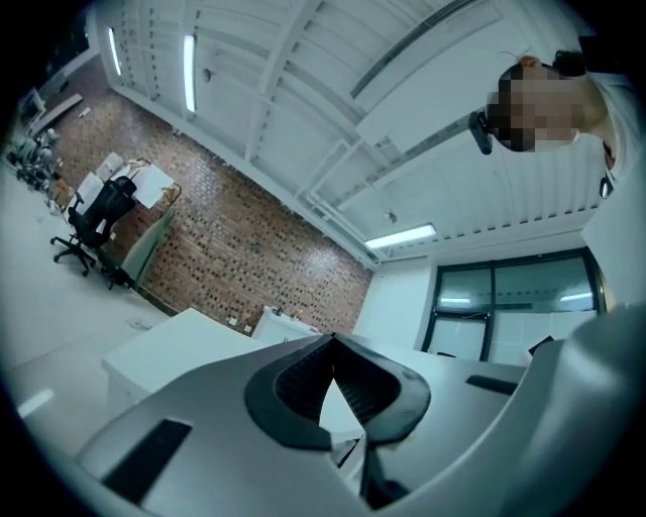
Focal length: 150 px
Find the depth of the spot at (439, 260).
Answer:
approx. 238.6cm
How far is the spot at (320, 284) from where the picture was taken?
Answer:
approx. 274.2cm
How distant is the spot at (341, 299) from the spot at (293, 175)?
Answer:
approx. 248.8cm
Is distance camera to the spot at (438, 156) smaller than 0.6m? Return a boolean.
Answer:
false
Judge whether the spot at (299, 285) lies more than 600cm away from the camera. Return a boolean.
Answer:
false
